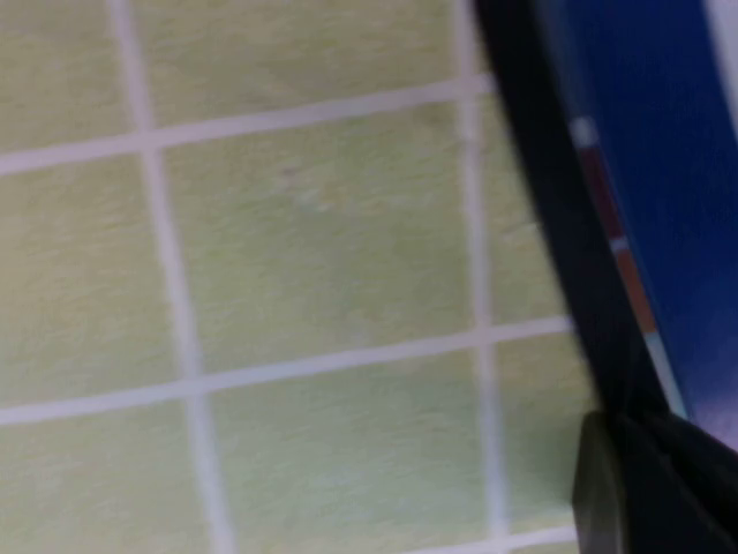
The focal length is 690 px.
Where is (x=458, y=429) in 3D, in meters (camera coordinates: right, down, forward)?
(0.019, 0.028, 0.138)

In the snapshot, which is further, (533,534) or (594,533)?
(533,534)

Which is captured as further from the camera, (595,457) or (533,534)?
(533,534)

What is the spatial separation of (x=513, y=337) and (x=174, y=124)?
7.3cm

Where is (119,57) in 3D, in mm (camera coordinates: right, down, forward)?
(-42, -39, 119)

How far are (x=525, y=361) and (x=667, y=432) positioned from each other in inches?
1.43

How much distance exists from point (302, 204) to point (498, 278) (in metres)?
0.039

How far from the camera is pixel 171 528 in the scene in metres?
0.141

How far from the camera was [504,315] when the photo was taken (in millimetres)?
132

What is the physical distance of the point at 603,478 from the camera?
10.1cm

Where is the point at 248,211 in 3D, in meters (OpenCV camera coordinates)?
(-0.021, -0.014, 0.126)

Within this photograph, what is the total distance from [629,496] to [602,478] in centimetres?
1.5

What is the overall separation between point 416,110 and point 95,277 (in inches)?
2.59

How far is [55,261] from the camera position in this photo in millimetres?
127

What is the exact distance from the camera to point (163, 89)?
4.75 inches

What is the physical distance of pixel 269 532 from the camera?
0.465ft

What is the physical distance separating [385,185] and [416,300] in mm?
22

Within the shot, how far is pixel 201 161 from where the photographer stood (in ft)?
0.406

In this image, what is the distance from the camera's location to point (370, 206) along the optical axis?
0.415 ft

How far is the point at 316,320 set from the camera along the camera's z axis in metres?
0.131
